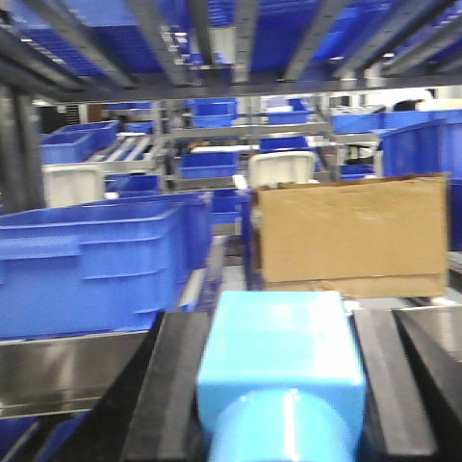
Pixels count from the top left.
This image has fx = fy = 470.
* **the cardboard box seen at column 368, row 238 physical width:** 7.2 inches
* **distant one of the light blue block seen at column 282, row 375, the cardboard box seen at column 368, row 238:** The cardboard box
